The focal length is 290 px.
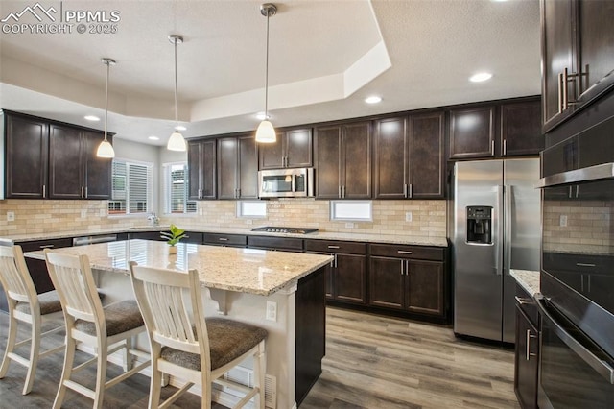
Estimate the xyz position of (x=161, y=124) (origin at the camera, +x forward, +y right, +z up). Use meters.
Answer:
(4.22, -2.10, 1.16)

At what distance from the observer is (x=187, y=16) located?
2203 millimetres

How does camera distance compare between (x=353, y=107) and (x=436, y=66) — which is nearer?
(x=436, y=66)

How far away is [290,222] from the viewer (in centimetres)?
468

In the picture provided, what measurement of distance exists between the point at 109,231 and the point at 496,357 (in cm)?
504

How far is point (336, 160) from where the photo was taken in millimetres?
4039

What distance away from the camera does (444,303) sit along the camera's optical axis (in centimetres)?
321

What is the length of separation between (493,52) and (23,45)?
13.0 ft

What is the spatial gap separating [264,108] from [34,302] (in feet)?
9.13

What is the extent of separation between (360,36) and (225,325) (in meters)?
2.42

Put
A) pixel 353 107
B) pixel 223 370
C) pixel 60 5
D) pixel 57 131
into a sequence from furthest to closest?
pixel 57 131 > pixel 353 107 > pixel 60 5 > pixel 223 370

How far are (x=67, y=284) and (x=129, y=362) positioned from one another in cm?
92

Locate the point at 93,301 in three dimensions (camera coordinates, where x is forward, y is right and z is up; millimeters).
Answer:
(1683, -1229, -561)

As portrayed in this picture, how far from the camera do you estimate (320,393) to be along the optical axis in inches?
81.9

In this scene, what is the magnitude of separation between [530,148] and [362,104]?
5.95 ft

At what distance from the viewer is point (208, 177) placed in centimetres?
500

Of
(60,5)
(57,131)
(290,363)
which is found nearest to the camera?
(290,363)

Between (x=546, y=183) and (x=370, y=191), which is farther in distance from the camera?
(x=370, y=191)

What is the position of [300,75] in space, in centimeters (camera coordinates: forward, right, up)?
(321, -7, 142)

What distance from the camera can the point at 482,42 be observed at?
6.61 feet

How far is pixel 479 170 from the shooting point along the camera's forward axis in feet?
9.31

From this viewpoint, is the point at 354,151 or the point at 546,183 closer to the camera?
the point at 546,183

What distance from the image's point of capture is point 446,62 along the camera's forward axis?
232 centimetres
